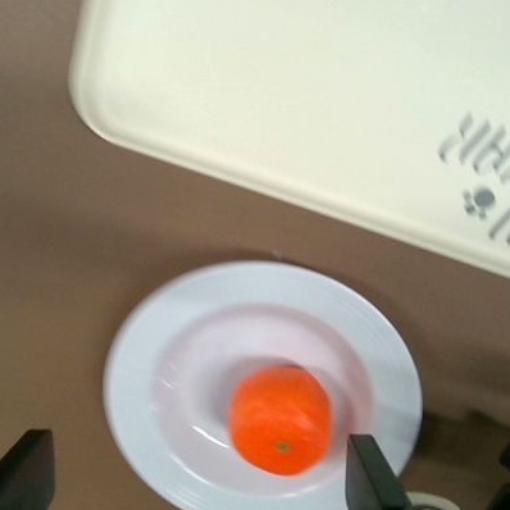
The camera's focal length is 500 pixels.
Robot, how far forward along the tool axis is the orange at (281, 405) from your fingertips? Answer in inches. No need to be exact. about 6 in
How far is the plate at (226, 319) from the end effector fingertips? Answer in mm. about 190 mm
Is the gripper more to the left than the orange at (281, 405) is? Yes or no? yes
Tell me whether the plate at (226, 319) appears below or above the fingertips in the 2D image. above
